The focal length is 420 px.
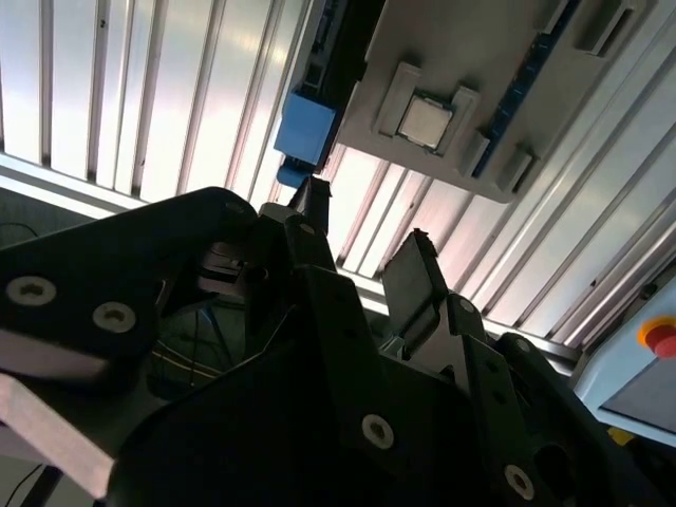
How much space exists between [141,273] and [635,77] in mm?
373

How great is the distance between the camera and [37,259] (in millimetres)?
69

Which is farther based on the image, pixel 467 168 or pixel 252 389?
pixel 467 168

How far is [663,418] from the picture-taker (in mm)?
450

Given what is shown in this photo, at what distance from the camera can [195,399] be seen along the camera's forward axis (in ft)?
0.209

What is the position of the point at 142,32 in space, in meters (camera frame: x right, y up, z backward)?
(-0.146, 0.165, -0.312)

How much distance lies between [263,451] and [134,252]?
0.044 metres

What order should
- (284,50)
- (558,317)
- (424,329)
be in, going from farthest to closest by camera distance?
(558,317), (284,50), (424,329)

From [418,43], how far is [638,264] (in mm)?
295

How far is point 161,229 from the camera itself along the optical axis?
0.290 feet

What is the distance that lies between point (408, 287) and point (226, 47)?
265 mm

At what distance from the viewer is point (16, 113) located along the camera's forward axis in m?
0.349

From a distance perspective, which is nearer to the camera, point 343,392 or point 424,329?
point 343,392

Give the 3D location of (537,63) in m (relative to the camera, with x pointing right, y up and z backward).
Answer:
(0.137, 0.128, -0.283)

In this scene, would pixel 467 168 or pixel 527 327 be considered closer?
pixel 467 168

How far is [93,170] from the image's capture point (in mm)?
377

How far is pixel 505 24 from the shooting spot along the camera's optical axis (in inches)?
11.41

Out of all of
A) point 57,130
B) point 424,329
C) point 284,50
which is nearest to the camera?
point 424,329

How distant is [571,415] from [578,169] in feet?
1.026

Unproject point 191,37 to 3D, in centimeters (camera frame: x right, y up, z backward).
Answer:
(-10.8, 16.1, -31.2)

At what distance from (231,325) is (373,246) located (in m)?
1.225

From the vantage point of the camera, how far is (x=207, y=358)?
1616 mm

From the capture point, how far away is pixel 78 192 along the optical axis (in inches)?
15.14
